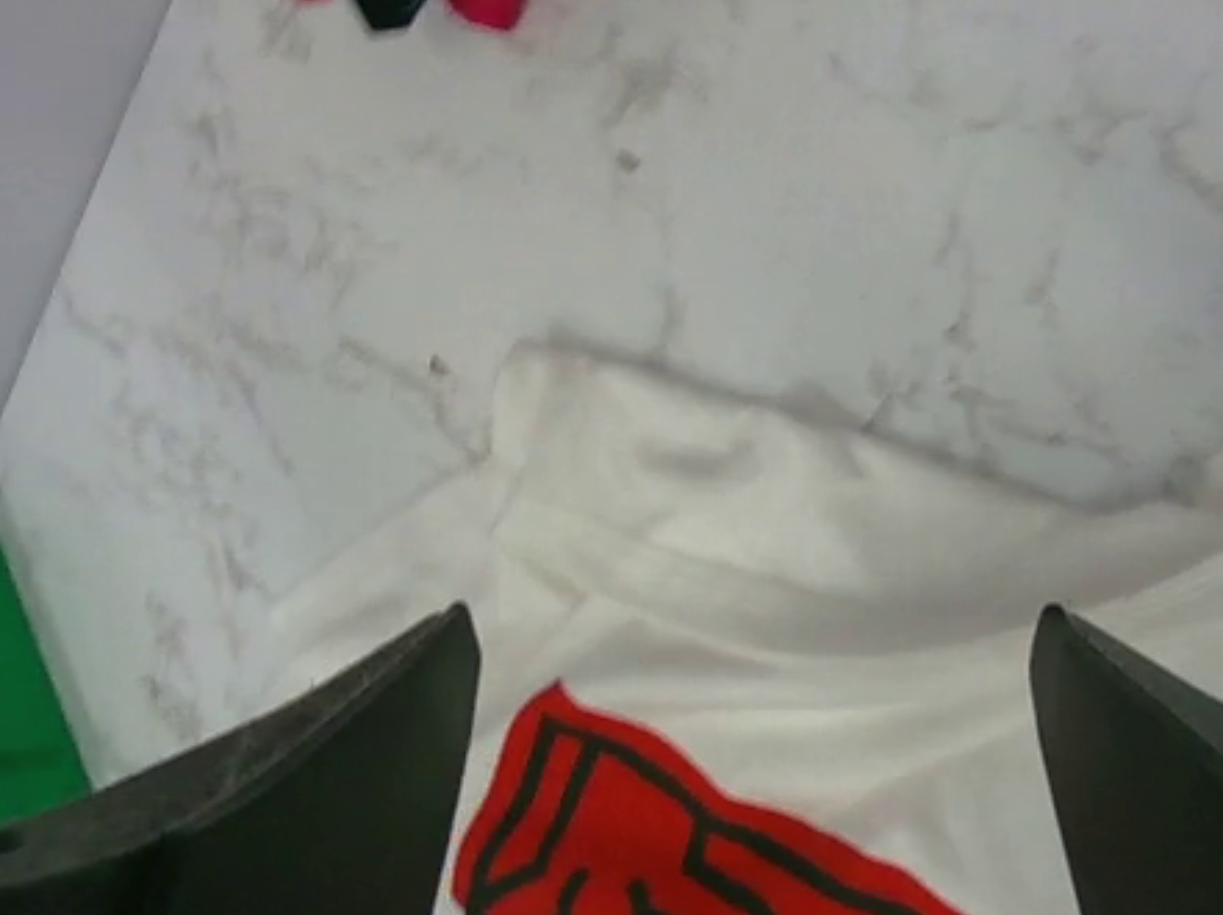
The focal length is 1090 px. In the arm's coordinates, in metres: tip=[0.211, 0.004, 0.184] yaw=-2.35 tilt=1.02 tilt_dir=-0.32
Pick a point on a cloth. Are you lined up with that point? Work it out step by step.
Cloth: at (755, 910)
Going straight down, the gripper lands at: (1143, 567)
Error right in the picture ~ -0.117 m
Error up in the picture ~ -0.112 m
Picture right, in the arm's axes = (cos(yaw), sin(yaw)) = (cos(-2.35), sin(-2.35)) = (-0.703, -0.711)
Picture up, in the arm's axes = (-sin(yaw), cos(yaw)) = (0.711, -0.703)
Move = error right * picture right + error up * picture up = -0.117 * (-0.703, -0.711) + (-0.112) * (0.711, -0.703) = (0.003, 0.162) m
Goal = tip + move = (0.211, 0.004) + (0.003, 0.162) = (0.214, 0.166) m
Distance to move = sqrt(0.003**2 + 0.162**2) = 0.162 m
Lined up (within 0.02 m)? 0.162 >= 0.02, so no
